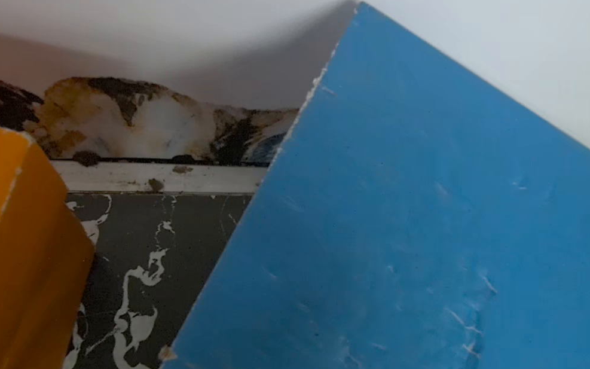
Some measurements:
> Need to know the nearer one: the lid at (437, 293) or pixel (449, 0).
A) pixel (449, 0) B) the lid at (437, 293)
B
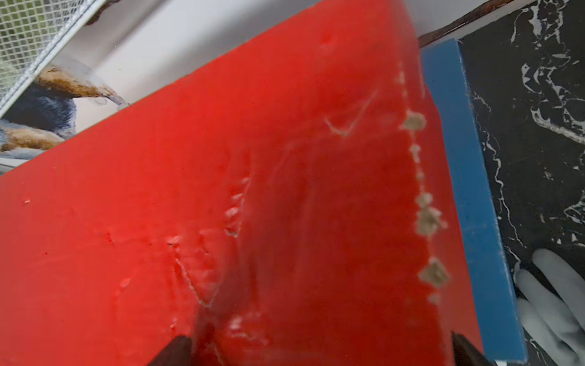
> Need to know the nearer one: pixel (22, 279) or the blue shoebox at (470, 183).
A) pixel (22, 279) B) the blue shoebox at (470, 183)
A
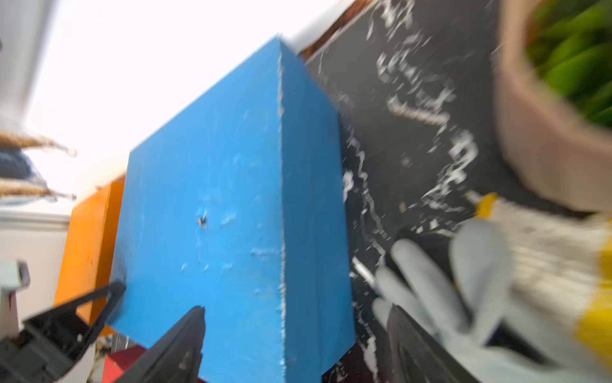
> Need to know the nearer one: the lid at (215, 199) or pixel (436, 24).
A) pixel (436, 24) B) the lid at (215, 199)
B
